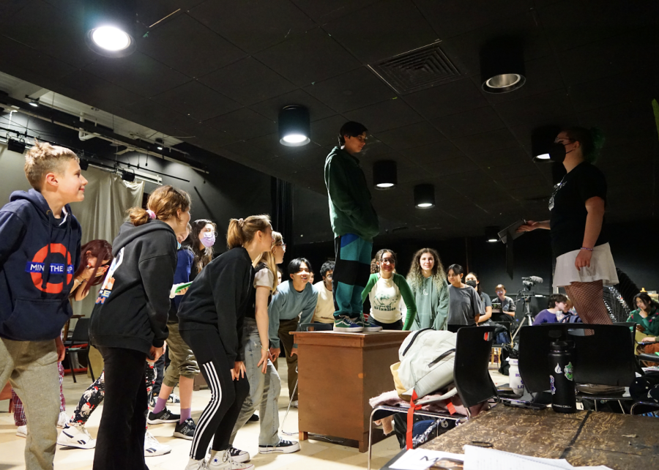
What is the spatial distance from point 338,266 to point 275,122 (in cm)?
221

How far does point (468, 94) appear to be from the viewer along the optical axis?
4090mm

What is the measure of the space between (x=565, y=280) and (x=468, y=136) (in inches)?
125

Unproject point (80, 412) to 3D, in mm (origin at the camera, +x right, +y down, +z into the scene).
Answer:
(-1567, 1119, 2877)

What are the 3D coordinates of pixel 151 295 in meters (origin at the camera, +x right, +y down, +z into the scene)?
(-0.72, 0.24, 1.85)

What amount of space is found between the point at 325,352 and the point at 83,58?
111 inches

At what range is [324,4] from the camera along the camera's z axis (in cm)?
286

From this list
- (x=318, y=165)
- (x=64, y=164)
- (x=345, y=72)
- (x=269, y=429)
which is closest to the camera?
(x=64, y=164)

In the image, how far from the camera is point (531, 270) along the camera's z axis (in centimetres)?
1132

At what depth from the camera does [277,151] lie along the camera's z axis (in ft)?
18.1

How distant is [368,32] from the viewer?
317 cm

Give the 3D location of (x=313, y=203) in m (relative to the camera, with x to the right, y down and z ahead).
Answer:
(-0.37, -0.70, 10.28)

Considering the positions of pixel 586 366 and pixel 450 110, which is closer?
pixel 586 366

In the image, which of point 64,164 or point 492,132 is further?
point 492,132

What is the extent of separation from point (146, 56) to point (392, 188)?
4499 millimetres

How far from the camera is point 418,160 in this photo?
593 centimetres

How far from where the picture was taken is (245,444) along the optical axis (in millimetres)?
2994

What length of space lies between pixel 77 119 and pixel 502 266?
1001 centimetres

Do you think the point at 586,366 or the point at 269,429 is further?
the point at 269,429

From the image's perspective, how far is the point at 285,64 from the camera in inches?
140

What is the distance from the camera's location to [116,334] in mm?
1776

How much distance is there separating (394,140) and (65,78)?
3.26 m

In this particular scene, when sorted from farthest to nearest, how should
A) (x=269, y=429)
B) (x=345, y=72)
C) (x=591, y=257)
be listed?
1. (x=345, y=72)
2. (x=269, y=429)
3. (x=591, y=257)
